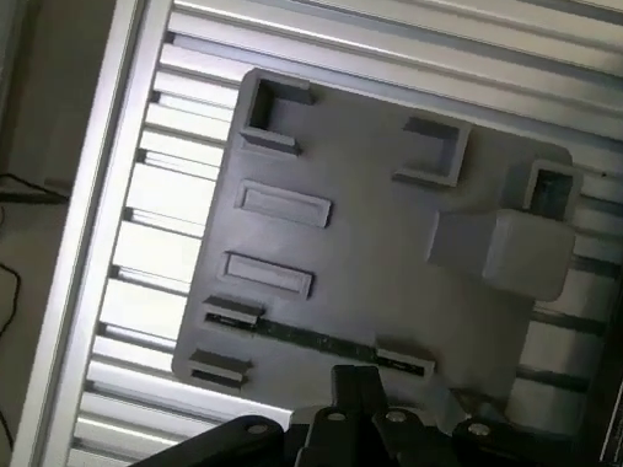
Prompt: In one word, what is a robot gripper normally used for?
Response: Grasping

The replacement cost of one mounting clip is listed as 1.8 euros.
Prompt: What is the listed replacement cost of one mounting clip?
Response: 1.8 euros

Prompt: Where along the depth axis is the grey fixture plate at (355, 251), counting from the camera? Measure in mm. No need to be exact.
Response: 308

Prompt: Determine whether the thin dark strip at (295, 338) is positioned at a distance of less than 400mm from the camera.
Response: Yes

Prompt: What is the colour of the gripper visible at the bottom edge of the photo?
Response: Black

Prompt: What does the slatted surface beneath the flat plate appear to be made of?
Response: It appears to be made of metal, probably aluminium.

